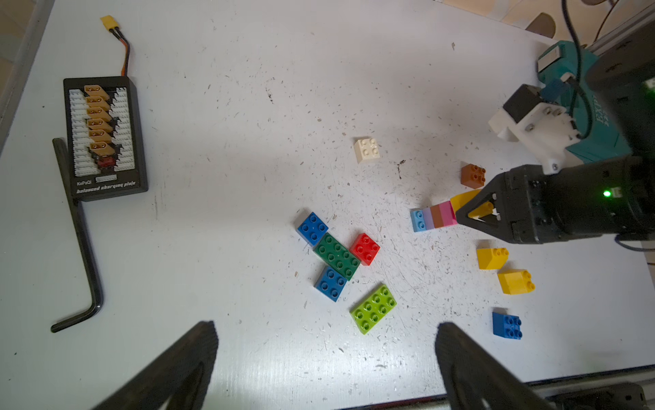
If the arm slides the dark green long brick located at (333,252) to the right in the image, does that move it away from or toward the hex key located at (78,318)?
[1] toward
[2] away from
2
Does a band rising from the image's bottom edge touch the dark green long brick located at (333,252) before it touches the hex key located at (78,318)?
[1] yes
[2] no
2
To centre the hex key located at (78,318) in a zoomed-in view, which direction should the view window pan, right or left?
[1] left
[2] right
1
